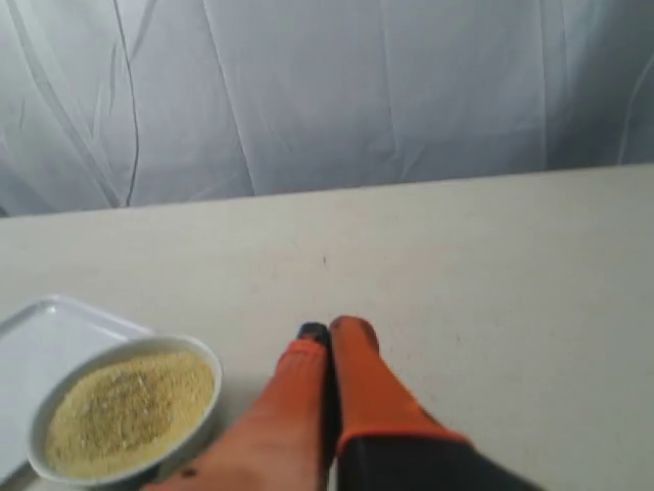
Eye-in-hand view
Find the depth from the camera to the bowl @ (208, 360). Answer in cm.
36.5 cm
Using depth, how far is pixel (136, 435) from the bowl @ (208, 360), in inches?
2.5 in
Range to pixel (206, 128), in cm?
79.8 cm
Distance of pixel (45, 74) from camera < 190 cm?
Yes
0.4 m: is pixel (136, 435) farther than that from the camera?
No
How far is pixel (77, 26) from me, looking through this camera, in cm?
73.4 cm
